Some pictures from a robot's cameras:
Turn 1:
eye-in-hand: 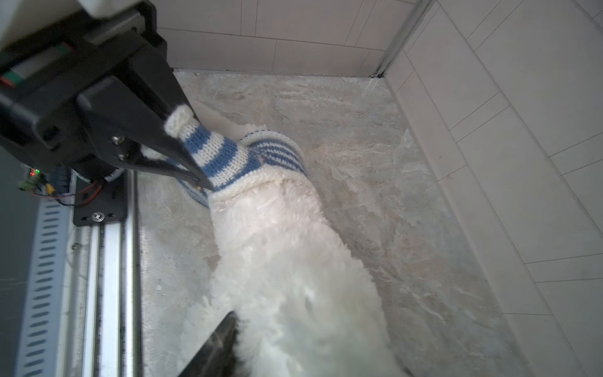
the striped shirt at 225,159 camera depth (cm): 12.4
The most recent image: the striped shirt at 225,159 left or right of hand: left
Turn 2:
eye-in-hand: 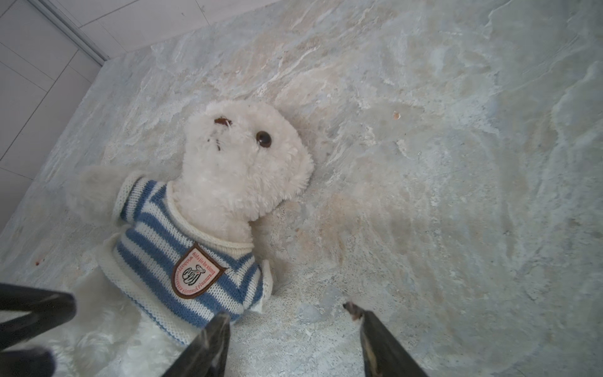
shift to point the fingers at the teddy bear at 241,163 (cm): 4.1 left, then 3.3 up
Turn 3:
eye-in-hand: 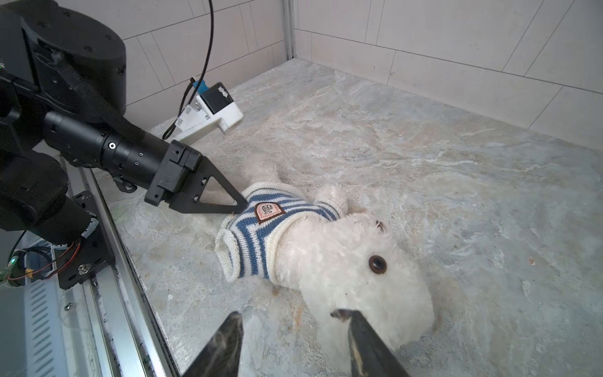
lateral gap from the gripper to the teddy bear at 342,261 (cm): 4.9 right
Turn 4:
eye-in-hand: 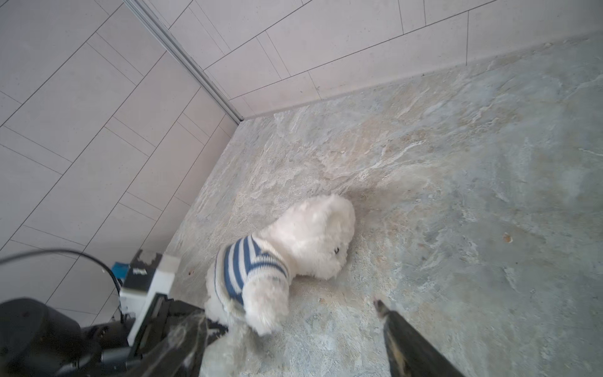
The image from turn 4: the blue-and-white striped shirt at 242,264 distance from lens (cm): 26.5
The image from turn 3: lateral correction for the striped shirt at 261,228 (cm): 3.1 left
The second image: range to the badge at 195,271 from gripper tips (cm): 10.6
